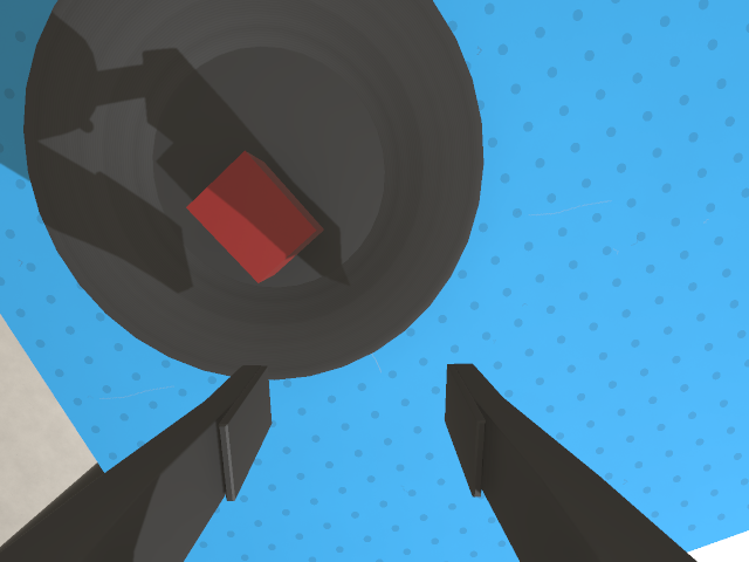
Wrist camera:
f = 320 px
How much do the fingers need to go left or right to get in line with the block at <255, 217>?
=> 44 mm to the left.
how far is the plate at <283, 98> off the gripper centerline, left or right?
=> 36 mm to the left.
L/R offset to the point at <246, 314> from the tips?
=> 58 mm to the left.
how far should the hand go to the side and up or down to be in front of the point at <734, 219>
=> 193 mm to the right / 64 mm up.
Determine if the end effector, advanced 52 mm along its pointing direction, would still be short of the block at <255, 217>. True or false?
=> False.
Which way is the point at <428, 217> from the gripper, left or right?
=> Right.
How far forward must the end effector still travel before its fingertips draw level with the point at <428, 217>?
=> 44 mm.
